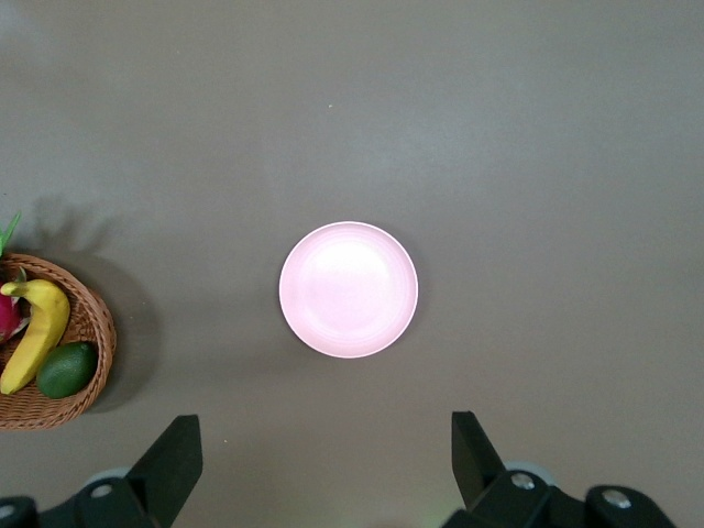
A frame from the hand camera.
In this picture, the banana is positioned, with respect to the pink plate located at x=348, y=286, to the left.
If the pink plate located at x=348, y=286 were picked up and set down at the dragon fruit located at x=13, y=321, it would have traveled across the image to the left.
